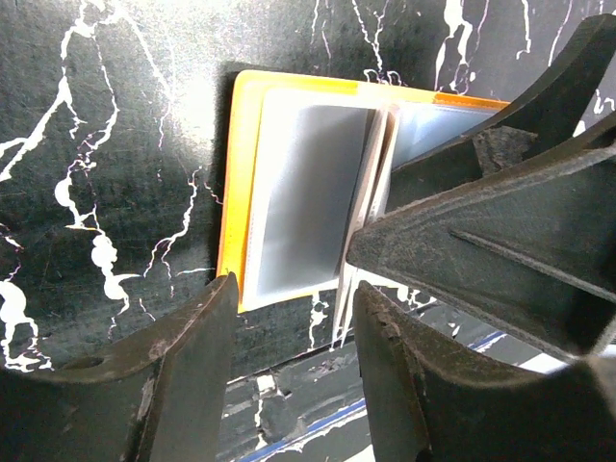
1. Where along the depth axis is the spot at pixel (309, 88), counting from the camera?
16.0 centimeters
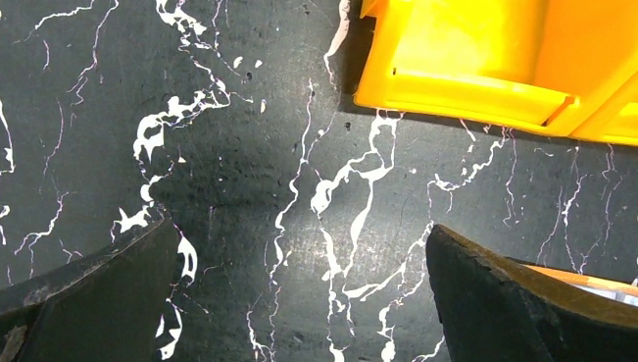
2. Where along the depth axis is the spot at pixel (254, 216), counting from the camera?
25.3 centimeters
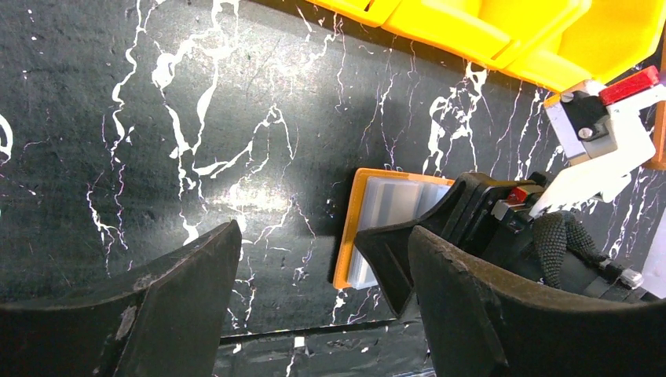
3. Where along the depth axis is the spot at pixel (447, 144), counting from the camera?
31.2 centimeters
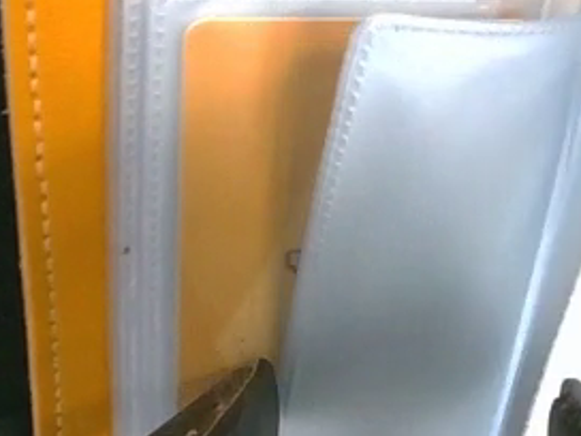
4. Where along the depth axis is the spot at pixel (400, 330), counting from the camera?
15.4 centimeters
